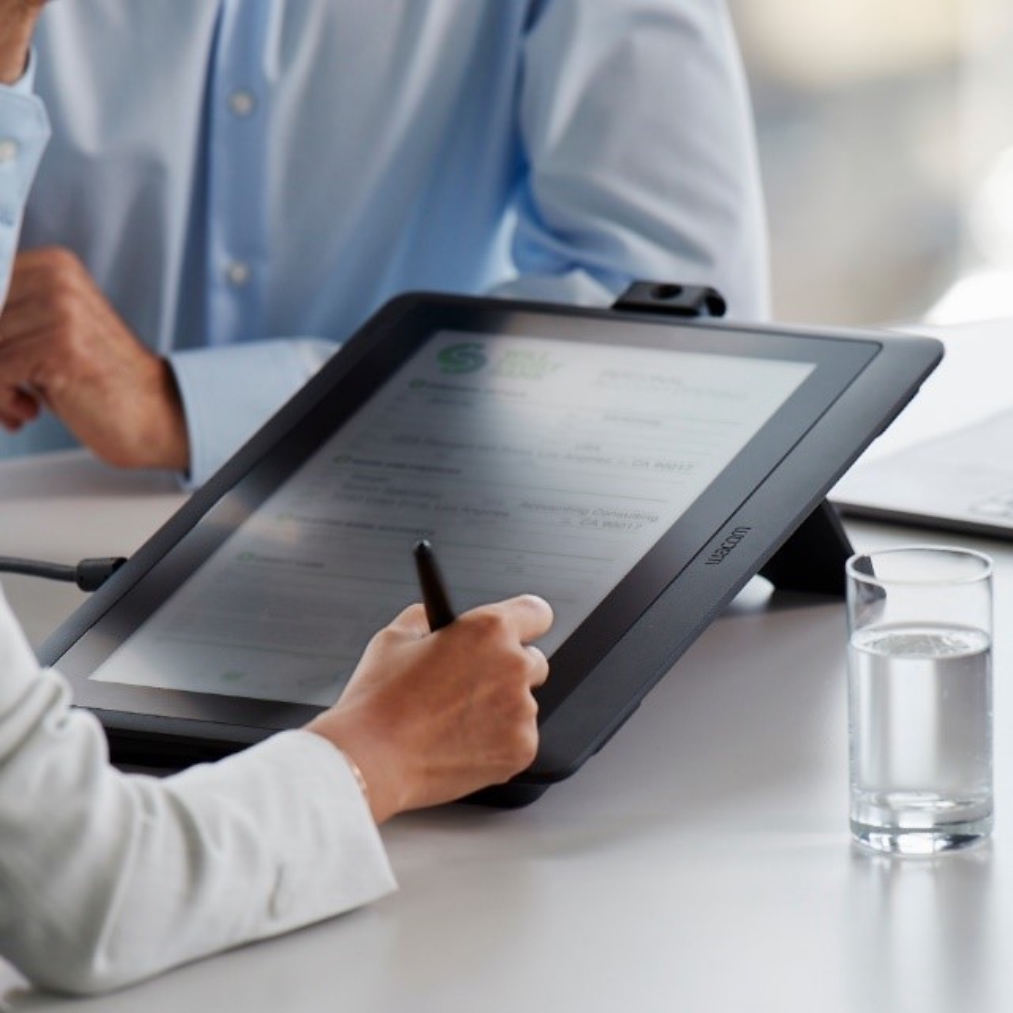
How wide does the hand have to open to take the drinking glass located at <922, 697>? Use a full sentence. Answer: From the image, the width of the drinking glass located at <922, 697> is estimated at 0.06 meters.
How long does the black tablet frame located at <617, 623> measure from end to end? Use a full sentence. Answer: Measured end to end, the black tablet frame located at <617, 623> is approximately 0.44 meters.
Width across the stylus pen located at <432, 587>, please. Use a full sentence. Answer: The width of the stylus pen located at <432, 587> is 0.01 meters.
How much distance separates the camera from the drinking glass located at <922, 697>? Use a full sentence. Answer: From the viewpoint of this photo, the drinking glass located at <922, 697> is 1.20 meters away.
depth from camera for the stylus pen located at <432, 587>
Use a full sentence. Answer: Along the camera's viewing axis, the stylus pen located at <432, 587> is 1.24 meters out.
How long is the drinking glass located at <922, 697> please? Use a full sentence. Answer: Lengthwise, the drinking glass located at <922, 697> comes in at around 0.13 meters.
